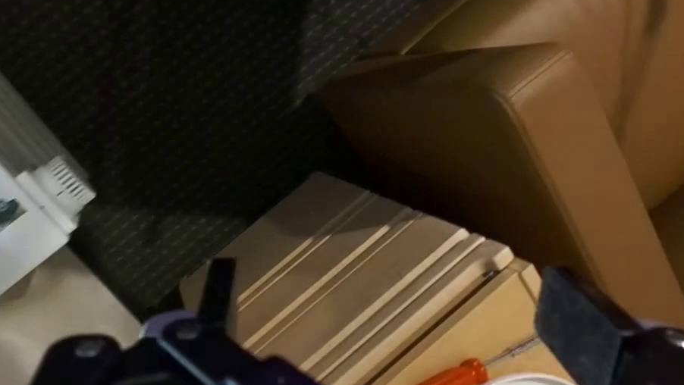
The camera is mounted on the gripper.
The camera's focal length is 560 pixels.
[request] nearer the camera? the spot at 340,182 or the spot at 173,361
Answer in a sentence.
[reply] The nearer to the camera, of the spot at 340,182 and the spot at 173,361, is the spot at 173,361.
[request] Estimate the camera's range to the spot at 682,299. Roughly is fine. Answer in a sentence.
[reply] The range from the camera to the spot at 682,299 is 76 cm.
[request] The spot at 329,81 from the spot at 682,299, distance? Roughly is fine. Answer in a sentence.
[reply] Between the spot at 329,81 and the spot at 682,299, the distance is 74 cm.
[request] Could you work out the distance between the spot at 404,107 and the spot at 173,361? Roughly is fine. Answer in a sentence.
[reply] Going straight from the spot at 404,107 to the spot at 173,361 covers 81 cm.
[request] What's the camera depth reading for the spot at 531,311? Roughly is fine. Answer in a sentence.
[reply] From where the picture was taken, the spot at 531,311 is about 64 cm away.
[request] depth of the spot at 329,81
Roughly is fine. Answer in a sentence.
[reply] The distance from the camera to the spot at 329,81 is 120 cm.
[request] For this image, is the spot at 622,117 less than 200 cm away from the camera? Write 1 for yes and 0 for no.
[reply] 1
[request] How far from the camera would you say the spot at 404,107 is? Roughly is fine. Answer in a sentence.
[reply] The camera is separated from the spot at 404,107 by 89 cm.
